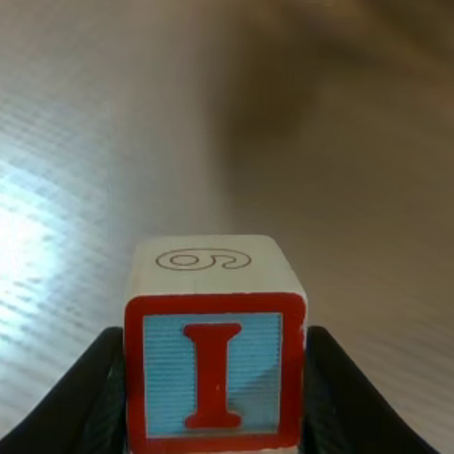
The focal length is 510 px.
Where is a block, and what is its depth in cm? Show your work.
Pixel: (215, 311)
Endpoints: (125, 345), (303, 342)
Size in the image = √((303 - 125)² + (345 - 342)²) = 178 px
True size ≈ 2.9 cm
Distance = focal length × true size / size in the image = 510 × 2.9 / 178 = 8.3 cm
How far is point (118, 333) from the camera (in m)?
0.088
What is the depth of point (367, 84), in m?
0.163
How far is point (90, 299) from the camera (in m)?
0.171
